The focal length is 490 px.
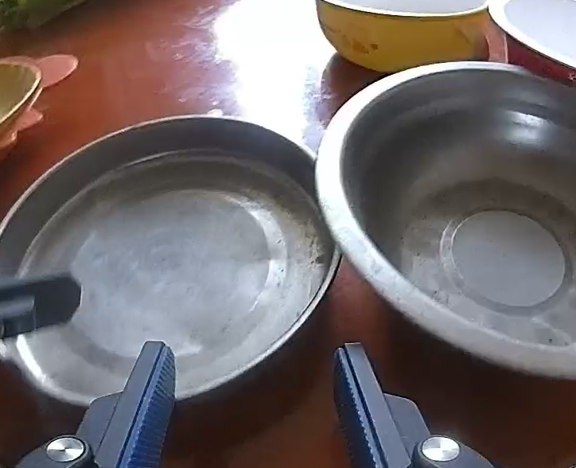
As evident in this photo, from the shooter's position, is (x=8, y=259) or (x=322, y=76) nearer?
(x=8, y=259)

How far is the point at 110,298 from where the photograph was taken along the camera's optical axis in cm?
17.7

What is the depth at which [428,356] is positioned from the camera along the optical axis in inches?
6.05

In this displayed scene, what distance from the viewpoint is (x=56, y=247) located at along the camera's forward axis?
7.60 inches

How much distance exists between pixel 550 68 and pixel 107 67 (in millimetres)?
283

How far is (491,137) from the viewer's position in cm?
19.7

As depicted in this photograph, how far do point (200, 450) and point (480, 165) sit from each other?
0.158 metres

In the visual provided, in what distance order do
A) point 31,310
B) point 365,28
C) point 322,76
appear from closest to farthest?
point 31,310 → point 365,28 → point 322,76

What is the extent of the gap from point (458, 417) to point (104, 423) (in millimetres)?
104

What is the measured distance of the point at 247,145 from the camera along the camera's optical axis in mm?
213

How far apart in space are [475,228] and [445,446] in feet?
0.409

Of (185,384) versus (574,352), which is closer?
(574,352)

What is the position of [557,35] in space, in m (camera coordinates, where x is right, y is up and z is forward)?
(0.157, 0.113, 0.236)

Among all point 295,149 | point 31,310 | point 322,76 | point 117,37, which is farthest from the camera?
point 117,37

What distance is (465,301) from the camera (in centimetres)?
16.5

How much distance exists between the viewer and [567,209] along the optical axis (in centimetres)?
18.6

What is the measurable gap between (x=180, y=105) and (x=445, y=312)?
8.19 inches

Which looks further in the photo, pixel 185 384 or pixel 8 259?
pixel 8 259

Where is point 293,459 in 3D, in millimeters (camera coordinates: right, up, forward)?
(2, -66, 134)

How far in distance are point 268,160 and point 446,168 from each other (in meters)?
0.076

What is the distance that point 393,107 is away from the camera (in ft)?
0.607

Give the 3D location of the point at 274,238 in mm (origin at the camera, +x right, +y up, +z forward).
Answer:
(-5, -2, 191)

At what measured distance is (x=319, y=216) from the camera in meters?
0.191
